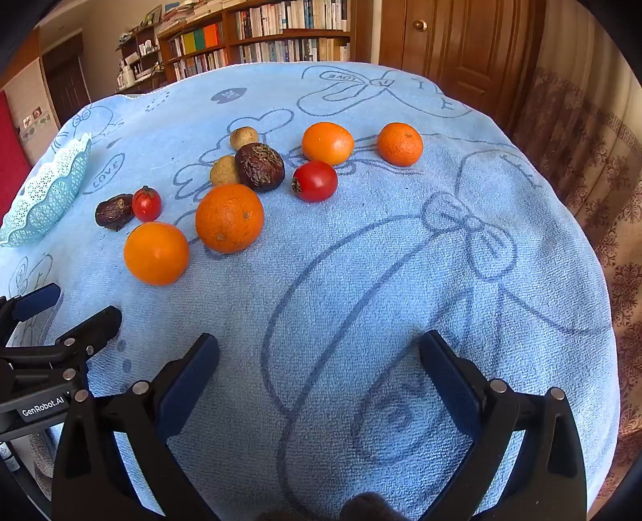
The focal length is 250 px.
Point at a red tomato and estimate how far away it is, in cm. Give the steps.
Pixel: (315, 181)
Edges: (295, 191), (335, 171)
Apparent span = sqrt((335 - 295)^2 + (191 - 171)^2) = 45 px
Actual span: about 2.9 cm
Depth = focal length * actual span / apparent span = 250 * 2.9 / 45 = 16.1 cm
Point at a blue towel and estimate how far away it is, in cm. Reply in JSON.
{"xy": [319, 407], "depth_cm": 9.2}
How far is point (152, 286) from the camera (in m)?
0.127
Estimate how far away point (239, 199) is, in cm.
12.3
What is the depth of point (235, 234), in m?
0.124
